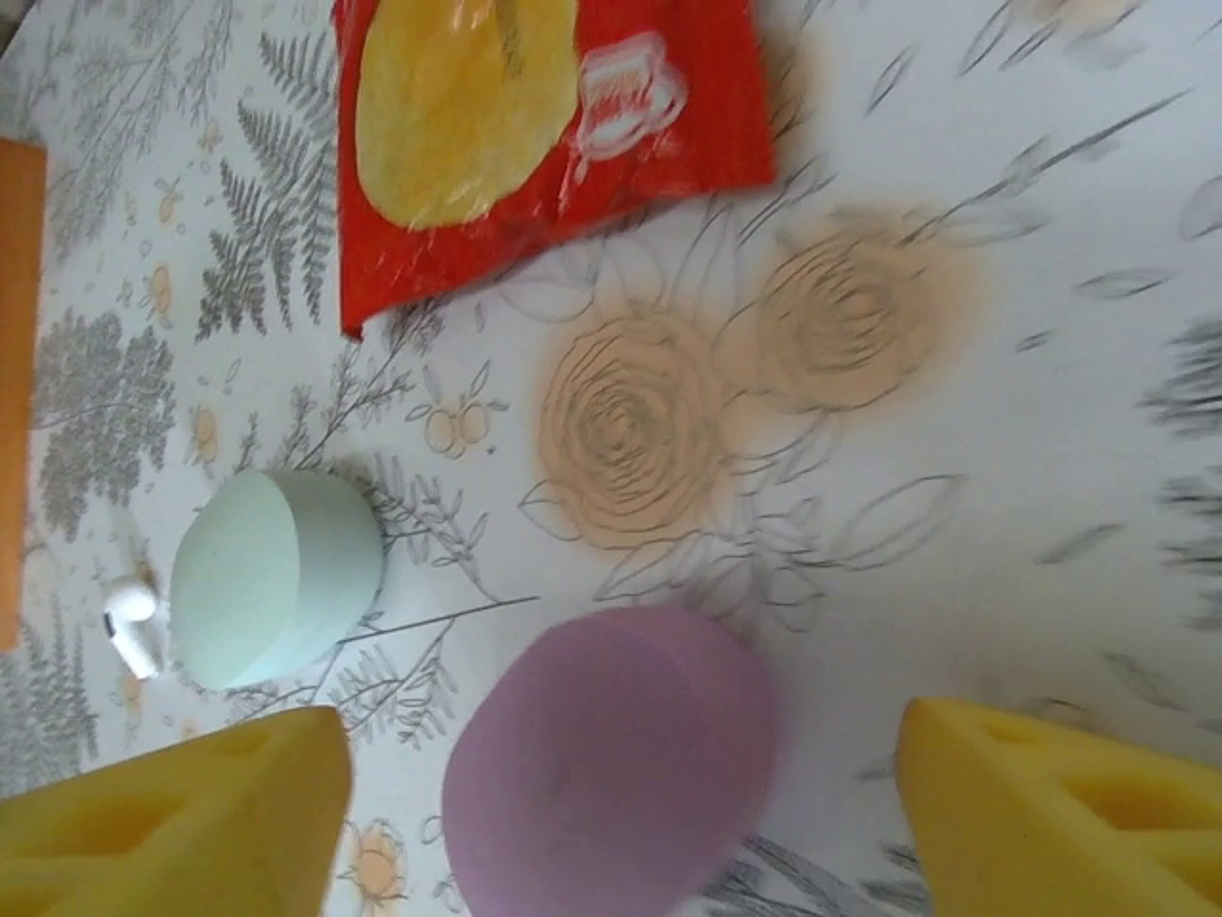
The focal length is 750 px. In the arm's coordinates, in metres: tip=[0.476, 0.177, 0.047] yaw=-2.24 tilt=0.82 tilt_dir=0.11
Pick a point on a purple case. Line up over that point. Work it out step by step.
Purple case: pixel (611, 765)
Going straight down, the gripper lands at: (647, 733)
Gap right in the picture ≈ -0.006 m
Gap up in the picture ≈ -0.005 m
Picture right, in the arm's axes = (cos(yaw), sin(yaw)) = (cos(-2.24), sin(-2.24)) = (-0.620, -0.784)
Picture up, in the arm's axes = (-sin(yaw), cos(yaw)) = (0.784, -0.620)
Move = gap right × picture right + gap up × picture up = -0.006 × (-0.620, -0.784) + (-0.005) × (0.784, -0.620) = (0.000, 0.008) m
Target = tip + move = (0.476, 0.177) + (0.000, 0.008) = (0.476, 0.185) m
Distance to move = √(0.000² + 0.008²) = 0.008 m
Lined up already (within 0.02 m)? 0.008 < 0.02, so yes
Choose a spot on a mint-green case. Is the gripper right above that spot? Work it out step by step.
Mint-green case: pixel (273, 574)
Going straight down, the gripper lands at: (647, 733)
Gap right in the picture ≈ -0.092 m
Gap up in the picture ≈ 0.020 m
Picture right, in the arm's axes = (cos(yaw), sin(yaw)) = (cos(-2.24), sin(-2.24)) = (-0.620, -0.784)
Picture up, in the arm's axes = (-sin(yaw), cos(yaw)) = (0.784, -0.620)
Move = gap right × picture right + gap up × picture up = -0.092 × (-0.620, -0.784) + 0.020 × (0.784, -0.620) = (0.073, 0.060) m
Target = tip + move = (0.476, 0.177) + (0.073, 0.060) = (0.549, 0.237) m
Distance to move = √(0.073² + 0.060²) = 0.094 m
Lined up (within 0.02 m)? 0.094 ≥ 0.02, so no
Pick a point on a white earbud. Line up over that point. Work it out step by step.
White earbud: pixel (130, 623)
Going straight down, the gripper lands at: (647, 733)
Gap right in the picture ≈ -0.205 m
Gap up in the picture ≈ 0.003 m
Picture right, in the arm's axes = (cos(yaw), sin(yaw)) = (cos(-2.24), sin(-2.24)) = (-0.620, -0.784)
Picture up, in the arm's axes = (-sin(yaw), cos(yaw)) = (0.784, -0.620)
Move = gap right × picture right + gap up × picture up = -0.205 × (-0.620, -0.784) + 0.003 × (0.784, -0.620) = (0.129, 0.159) m
Target = tip + move = (0.476, 0.177) + (0.129, 0.159) = (0.605, 0.336) m
Distance to move = √(0.129² + 0.159²) = 0.205 m
Lined up already (within 0.02 m)? 0.205 ≥ 0.02, so no
